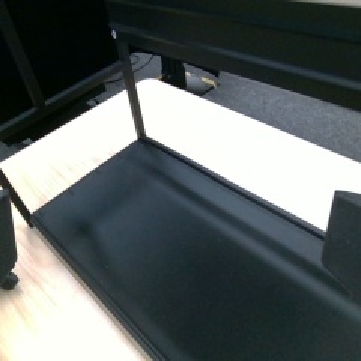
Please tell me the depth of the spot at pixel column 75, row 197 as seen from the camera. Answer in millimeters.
377 mm.

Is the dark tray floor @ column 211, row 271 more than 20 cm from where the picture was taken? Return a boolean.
True

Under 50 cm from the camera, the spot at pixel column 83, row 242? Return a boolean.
True

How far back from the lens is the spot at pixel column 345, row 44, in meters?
Looks like 0.197 m.

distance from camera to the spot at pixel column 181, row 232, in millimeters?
Close to 333 mm.

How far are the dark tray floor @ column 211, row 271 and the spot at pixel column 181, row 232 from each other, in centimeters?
About 5.1 cm, straight-line.

